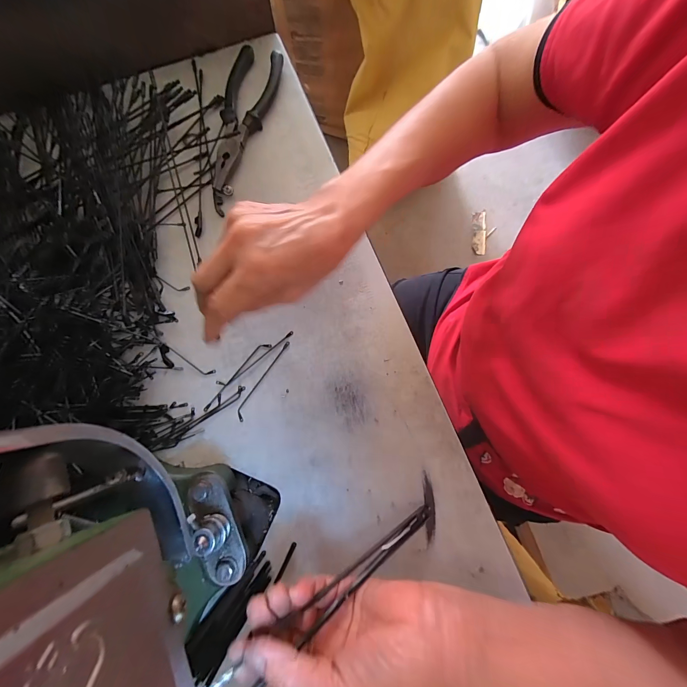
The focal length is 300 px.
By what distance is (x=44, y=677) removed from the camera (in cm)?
7.5

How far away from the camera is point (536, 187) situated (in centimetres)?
113.3

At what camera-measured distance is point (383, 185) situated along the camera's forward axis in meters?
0.23

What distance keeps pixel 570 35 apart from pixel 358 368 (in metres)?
0.28

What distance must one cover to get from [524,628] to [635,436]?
14.1 centimetres

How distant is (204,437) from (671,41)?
406 mm

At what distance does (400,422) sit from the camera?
28.5cm

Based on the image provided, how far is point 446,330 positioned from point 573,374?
0.651ft

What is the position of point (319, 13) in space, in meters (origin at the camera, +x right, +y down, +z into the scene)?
(-0.061, -0.835, 0.761)

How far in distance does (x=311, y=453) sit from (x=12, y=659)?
0.21 m

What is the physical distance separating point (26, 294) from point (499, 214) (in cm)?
139.1

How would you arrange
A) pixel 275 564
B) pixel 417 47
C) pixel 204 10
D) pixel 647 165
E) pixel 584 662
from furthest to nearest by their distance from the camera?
pixel 417 47, pixel 204 10, pixel 275 564, pixel 584 662, pixel 647 165

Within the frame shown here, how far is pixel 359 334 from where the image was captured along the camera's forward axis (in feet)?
0.99

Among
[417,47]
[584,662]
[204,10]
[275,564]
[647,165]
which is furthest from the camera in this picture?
[417,47]

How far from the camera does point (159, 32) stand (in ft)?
1.08

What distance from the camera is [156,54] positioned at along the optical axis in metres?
0.35

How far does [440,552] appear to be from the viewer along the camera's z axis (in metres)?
0.26

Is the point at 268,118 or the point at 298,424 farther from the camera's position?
the point at 268,118

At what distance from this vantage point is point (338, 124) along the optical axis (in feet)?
3.68

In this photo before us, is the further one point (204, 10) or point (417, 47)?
point (417, 47)

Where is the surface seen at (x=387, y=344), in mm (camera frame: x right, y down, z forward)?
(44, 1, 298)

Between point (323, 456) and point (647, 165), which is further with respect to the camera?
point (323, 456)

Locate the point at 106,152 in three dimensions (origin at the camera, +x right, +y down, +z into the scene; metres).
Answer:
(-0.245, -0.198, 0.311)
